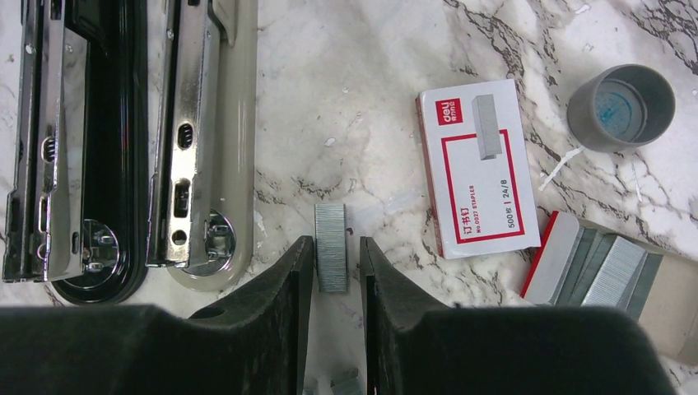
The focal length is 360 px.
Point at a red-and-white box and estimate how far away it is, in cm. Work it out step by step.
Location: (481, 192)
Endpoints: (464, 85), (490, 253)
Span in the image = √((490 - 464)² + (253 - 85)²) = 170 px
True span ≈ 6.8 cm
Distance = focal length · true span / span in the image = 360 · 6.8 / 170 = 14.4 cm
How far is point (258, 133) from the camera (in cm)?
15.7
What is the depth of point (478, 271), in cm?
15.1
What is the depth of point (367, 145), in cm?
15.5
